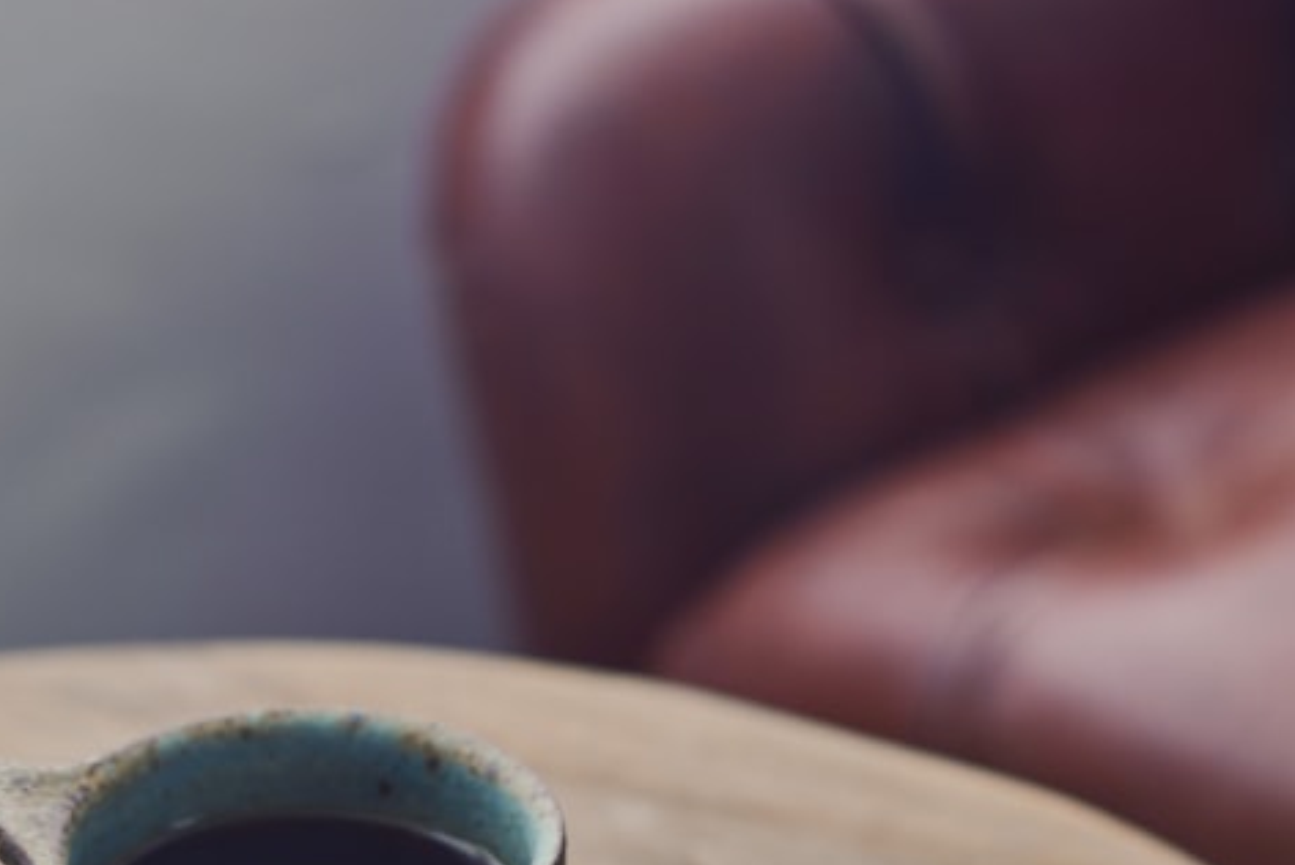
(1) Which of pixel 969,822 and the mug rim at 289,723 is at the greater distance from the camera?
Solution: pixel 969,822
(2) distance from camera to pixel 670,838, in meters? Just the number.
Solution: 0.814
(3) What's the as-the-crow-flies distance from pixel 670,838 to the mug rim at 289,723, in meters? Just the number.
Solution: 0.153
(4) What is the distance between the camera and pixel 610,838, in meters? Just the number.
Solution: 0.814
